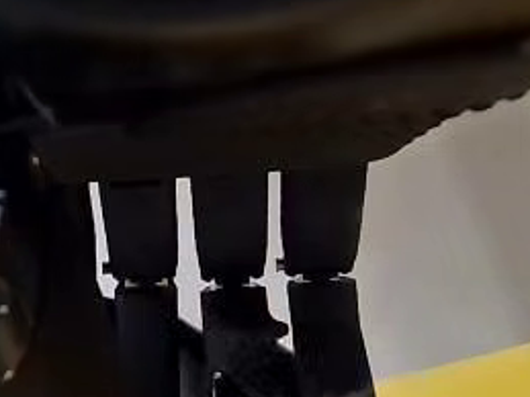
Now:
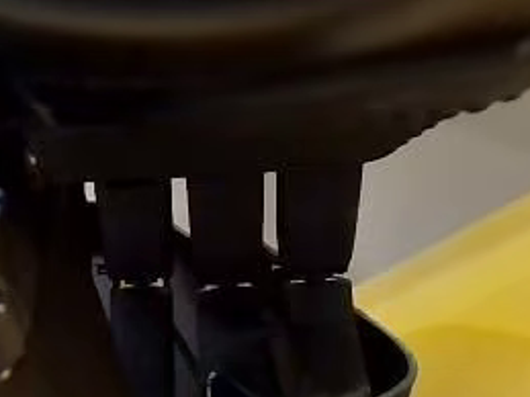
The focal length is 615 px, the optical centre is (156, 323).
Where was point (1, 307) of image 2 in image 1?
on the gripper
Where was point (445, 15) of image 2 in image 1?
on the gripper
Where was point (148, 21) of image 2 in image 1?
on the gripper
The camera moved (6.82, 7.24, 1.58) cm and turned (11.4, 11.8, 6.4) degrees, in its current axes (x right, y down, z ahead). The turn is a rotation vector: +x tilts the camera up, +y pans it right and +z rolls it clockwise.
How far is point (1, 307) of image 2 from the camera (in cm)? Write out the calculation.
Same point in image 1: it moves with the camera, so can't triangulate
Depth by eye ≈ 5.6 cm
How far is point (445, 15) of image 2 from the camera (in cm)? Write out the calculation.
Same point in image 1: it moves with the camera, so can't triangulate
Depth by eye ≈ 5.0 cm
